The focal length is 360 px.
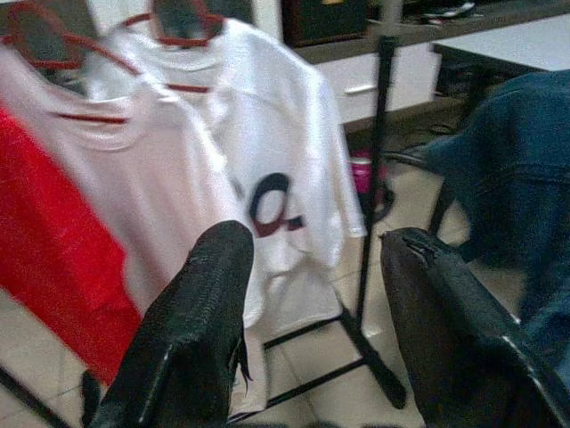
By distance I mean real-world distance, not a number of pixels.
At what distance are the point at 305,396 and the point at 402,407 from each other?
0.219m

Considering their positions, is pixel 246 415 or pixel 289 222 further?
pixel 246 415

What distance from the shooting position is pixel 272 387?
2.820 feet

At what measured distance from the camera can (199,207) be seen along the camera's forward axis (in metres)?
0.417

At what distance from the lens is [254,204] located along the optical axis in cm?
50.0

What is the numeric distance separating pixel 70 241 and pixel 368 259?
2.014 feet

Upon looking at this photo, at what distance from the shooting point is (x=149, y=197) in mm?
436

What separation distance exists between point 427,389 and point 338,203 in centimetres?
42.1

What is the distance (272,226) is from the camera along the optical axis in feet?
1.722

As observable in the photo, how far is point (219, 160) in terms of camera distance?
37.6 centimetres

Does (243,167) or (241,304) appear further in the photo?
(243,167)

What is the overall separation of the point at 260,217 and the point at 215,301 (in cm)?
44.7

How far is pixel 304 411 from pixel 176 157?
2.230 feet

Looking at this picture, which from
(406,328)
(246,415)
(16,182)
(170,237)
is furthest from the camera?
(246,415)

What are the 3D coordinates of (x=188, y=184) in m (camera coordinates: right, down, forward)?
(-0.111, -0.033, 0.402)

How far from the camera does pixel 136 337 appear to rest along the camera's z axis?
2.46 inches

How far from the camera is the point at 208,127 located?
1.432 feet

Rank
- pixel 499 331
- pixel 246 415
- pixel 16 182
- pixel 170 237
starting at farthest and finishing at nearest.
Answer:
pixel 246 415
pixel 170 237
pixel 16 182
pixel 499 331

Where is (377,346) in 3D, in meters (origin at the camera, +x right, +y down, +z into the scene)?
(0.231, 0.344, 0.936)

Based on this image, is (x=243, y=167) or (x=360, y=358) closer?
(x=243, y=167)

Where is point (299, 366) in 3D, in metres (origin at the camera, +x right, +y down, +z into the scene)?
(0.029, 0.377, 0.891)

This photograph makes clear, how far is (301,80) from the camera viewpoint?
405 mm

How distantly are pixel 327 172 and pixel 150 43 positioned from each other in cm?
25.9
